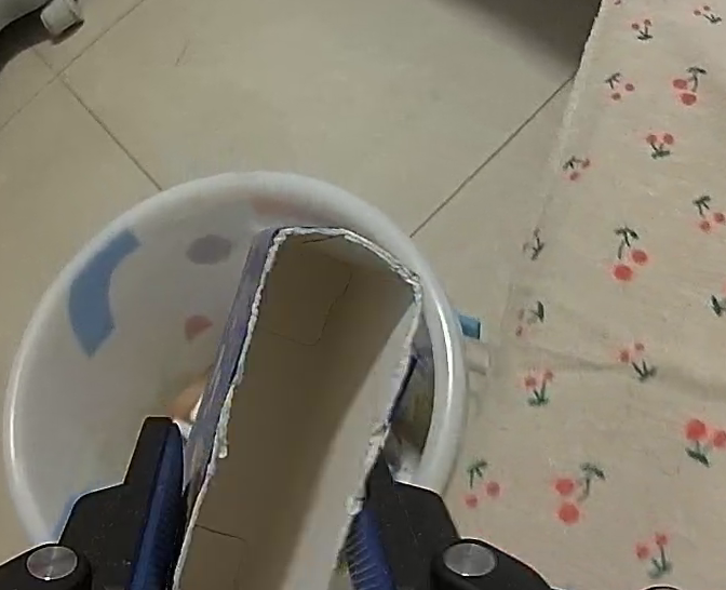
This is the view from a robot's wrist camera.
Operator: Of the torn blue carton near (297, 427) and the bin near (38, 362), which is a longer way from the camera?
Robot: The bin, I'd say.
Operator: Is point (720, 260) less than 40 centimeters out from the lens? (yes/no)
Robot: yes
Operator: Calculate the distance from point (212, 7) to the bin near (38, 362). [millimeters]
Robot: Roughly 697 millimeters in a straight line.
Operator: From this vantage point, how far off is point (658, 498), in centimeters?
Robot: Estimated at 17.3 centimeters.
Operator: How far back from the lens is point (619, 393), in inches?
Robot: Maybe 7.5 inches.
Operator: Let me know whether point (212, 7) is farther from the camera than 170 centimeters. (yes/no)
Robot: no
